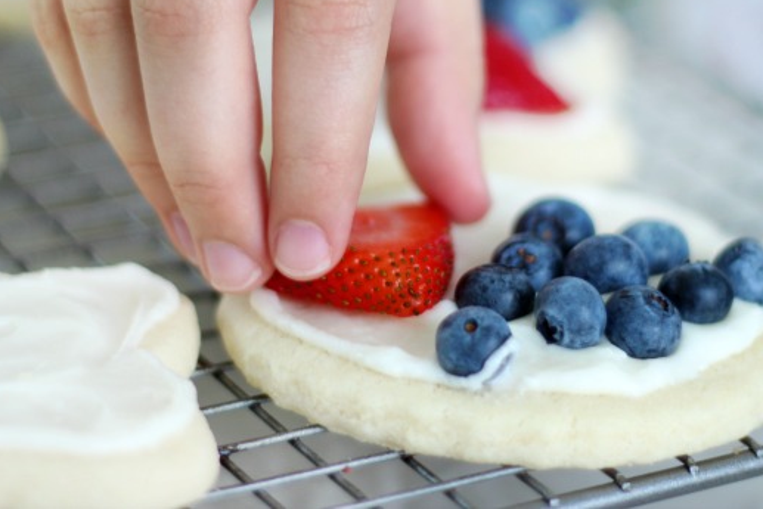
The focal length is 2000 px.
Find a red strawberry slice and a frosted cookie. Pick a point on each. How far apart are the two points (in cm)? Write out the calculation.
Red strawberry slice: at (385, 263), depth ≈ 28.7 cm
Frosted cookie: at (527, 368), depth ≈ 27.9 cm
Offset across the image ≈ 2.4 cm
Depth offset = 28.7 - 27.9 = 0.8 cm
Total distance = sqrt(offset across the image^2 + depth offset^2) = sqrt(2.4^2 + 0.8^2) = 2.5 cm
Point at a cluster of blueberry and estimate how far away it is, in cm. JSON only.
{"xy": [595, 288], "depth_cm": 28.9}
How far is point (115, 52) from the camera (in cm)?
27.3
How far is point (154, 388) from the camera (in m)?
0.265
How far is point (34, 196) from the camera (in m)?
0.347
